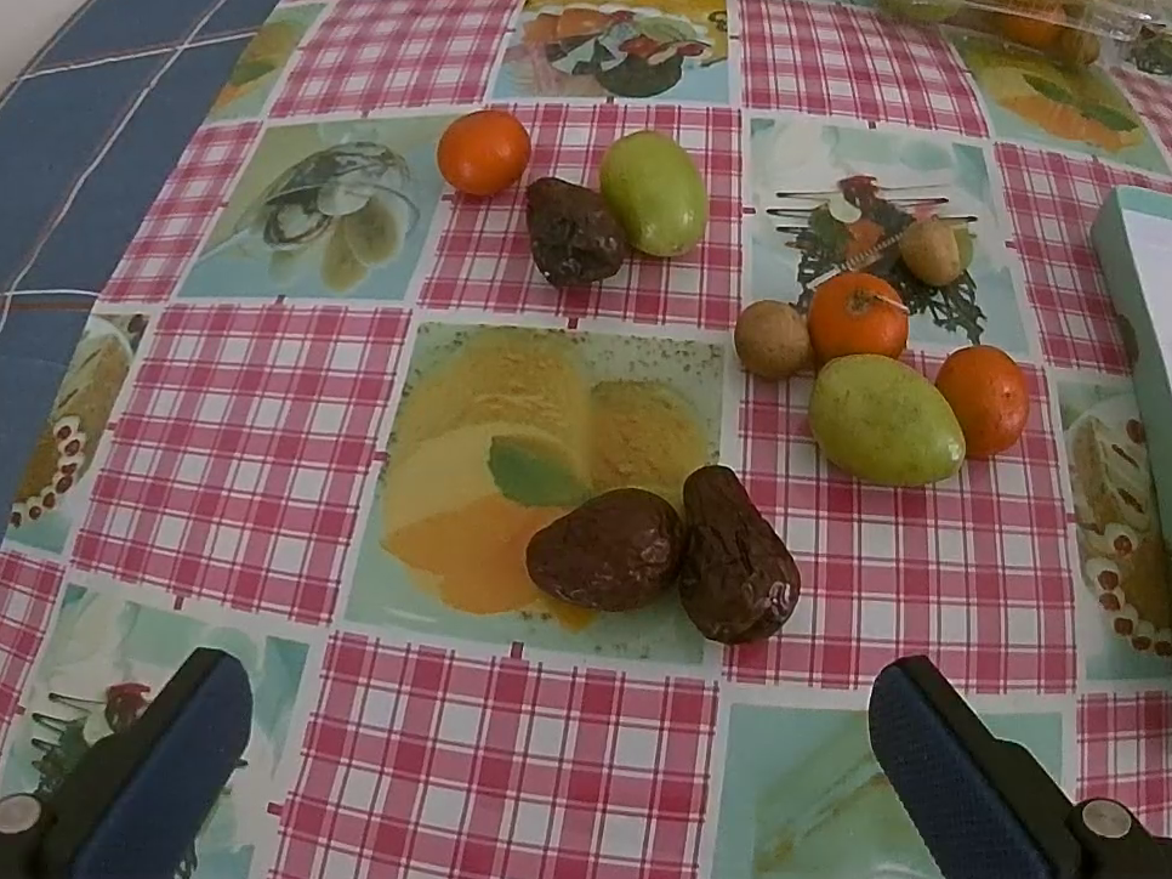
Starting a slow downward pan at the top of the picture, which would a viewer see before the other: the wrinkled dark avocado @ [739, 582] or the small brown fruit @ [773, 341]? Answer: the small brown fruit
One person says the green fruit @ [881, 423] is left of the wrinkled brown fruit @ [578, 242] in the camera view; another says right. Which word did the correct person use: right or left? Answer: right
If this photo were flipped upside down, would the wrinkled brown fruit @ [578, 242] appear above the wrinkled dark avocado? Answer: no
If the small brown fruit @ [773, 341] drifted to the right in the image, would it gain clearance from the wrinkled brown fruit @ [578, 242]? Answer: yes
